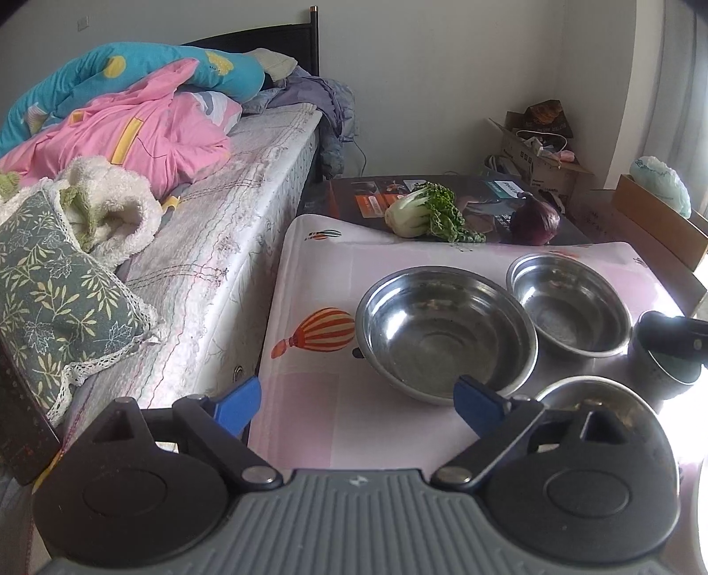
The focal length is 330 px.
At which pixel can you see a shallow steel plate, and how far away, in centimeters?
[589, 394], 24.2 centimeters

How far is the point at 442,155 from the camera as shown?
5.524ft

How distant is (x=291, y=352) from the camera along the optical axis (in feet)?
1.10

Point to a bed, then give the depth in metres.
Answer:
(213,248), 0.381 metres

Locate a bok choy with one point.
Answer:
[421,215]

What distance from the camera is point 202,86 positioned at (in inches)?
27.07

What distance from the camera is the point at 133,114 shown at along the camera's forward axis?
419 mm

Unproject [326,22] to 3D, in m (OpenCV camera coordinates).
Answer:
(-0.149, -1.380, 1.187)

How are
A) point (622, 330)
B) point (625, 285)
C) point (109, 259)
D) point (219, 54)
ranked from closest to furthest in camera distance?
point (622, 330) < point (109, 259) < point (625, 285) < point (219, 54)

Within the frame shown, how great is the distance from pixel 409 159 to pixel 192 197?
57.74 inches

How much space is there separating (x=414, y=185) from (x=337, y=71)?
1115mm

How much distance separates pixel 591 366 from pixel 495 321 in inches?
5.44

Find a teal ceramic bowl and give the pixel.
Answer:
(659, 372)

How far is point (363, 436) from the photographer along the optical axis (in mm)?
261

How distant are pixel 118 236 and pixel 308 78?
1280mm

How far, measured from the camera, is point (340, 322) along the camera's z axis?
35.9cm

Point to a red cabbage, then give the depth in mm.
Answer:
[536,219], 520 mm

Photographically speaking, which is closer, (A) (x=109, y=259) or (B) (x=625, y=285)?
(A) (x=109, y=259)

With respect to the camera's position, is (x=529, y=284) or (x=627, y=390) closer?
(x=627, y=390)

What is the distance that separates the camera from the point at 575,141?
1.27 m

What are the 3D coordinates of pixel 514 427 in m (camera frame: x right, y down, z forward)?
(0.042, 0.033, 0.076)

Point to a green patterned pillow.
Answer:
(58, 288)

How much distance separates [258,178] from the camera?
1.771 feet
